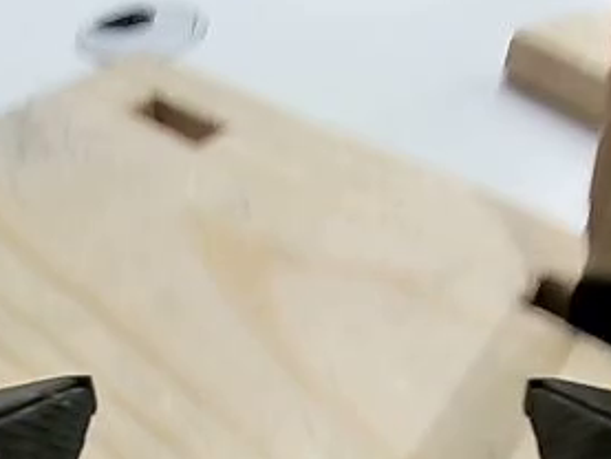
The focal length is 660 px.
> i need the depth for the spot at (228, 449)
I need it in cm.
11.9 centimeters
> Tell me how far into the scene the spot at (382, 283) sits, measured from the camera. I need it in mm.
152 millimeters
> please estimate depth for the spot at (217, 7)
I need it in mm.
334 millimeters
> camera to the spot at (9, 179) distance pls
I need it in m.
0.193 meters
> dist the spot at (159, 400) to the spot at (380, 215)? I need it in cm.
7.4 centimeters
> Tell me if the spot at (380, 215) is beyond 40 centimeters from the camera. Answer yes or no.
No
